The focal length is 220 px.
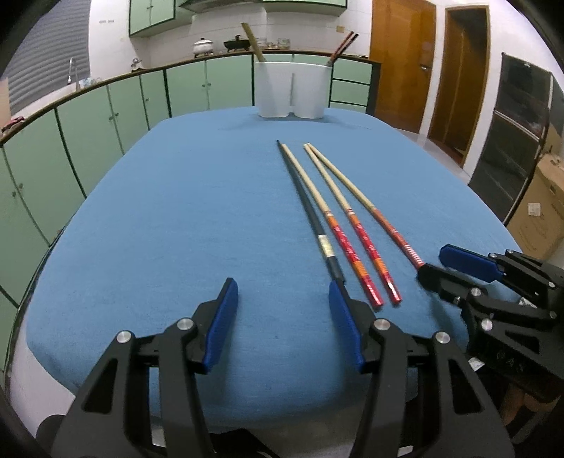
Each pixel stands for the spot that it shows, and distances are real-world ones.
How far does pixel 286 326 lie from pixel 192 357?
0.060 metres

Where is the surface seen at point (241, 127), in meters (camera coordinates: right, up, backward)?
(-0.076, 0.189, -0.355)

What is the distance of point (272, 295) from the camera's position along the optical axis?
0.125 metres

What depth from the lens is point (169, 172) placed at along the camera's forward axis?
23.6 cm

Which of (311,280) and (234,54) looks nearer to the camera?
(311,280)

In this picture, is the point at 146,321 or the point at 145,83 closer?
the point at 146,321

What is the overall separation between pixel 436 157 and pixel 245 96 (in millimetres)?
2028

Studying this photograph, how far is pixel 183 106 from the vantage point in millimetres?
1822

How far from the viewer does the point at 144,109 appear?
1.412m

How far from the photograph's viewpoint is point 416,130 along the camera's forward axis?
2341 millimetres

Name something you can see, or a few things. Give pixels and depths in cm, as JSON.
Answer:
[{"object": "blue tablecloth", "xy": [176, 218], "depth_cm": 17.3}, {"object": "black chopstick", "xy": [310, 211], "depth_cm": 17.5}, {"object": "white holder", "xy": [293, 88], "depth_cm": 37.3}]

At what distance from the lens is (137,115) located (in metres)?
1.338

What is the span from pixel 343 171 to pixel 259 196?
0.356 ft

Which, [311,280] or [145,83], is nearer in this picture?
[311,280]

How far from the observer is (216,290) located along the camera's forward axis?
0.126 metres

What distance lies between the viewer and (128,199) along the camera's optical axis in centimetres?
19.6

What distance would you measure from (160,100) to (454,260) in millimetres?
2430

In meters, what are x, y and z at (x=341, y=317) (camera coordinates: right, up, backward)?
(0.028, -0.041, -0.095)
